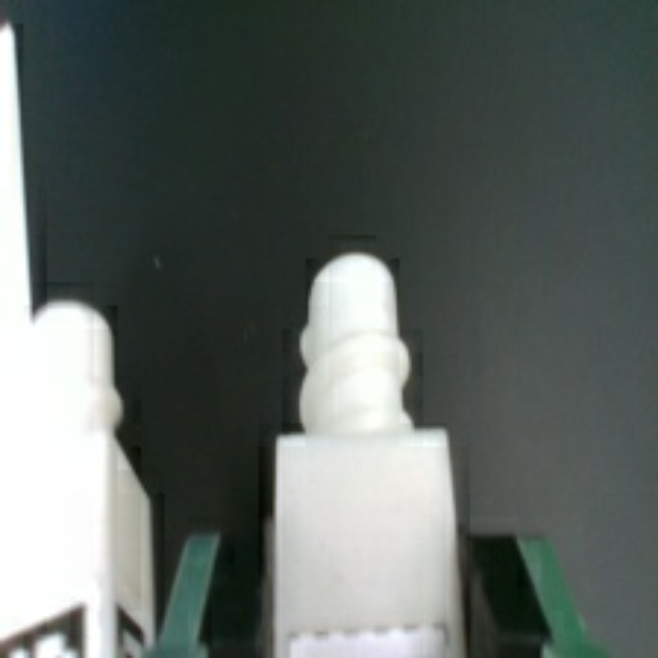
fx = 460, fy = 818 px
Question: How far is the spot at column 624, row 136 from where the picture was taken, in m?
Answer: Roughly 0.172 meters from the viewpoint.

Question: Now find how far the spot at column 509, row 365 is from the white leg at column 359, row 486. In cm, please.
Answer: ~8.3 centimeters

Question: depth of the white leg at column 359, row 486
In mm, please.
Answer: 82 millimeters or so.

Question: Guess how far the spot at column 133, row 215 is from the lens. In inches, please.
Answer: Roughly 6.3 inches.

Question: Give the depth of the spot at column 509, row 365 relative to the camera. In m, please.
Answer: Estimated at 0.146 meters.

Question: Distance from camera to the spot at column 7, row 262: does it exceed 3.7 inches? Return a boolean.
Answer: True

